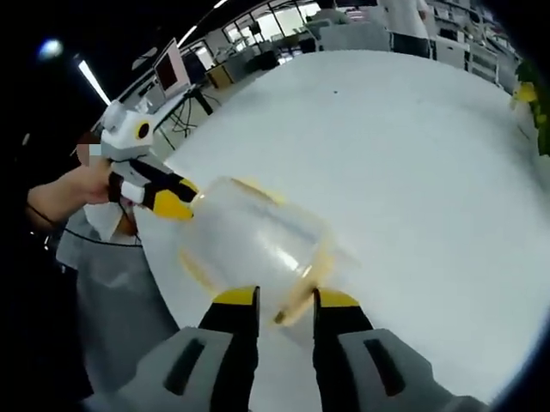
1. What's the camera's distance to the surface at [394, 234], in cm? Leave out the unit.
18.1
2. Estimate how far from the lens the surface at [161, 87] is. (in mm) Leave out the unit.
625
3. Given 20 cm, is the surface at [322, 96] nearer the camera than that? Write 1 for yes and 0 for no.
0
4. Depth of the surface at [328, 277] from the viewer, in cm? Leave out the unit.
18.7
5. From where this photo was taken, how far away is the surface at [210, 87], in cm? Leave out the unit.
401.6
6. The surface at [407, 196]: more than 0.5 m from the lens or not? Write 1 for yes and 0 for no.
0
